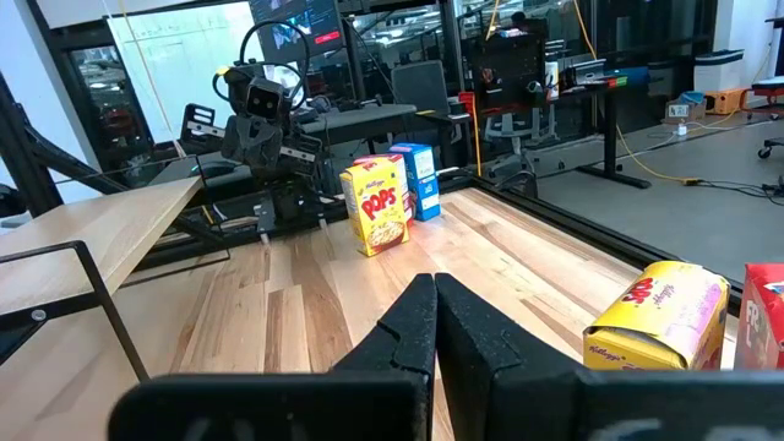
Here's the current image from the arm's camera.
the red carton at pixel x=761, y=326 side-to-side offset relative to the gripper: right: 16.2 cm
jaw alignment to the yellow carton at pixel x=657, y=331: right: 9.8 cm and down: 4.6 cm
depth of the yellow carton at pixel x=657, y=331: 16.7 cm
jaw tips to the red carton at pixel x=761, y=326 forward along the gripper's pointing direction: 6.4 cm
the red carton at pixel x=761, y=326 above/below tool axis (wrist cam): down: 5.7 cm
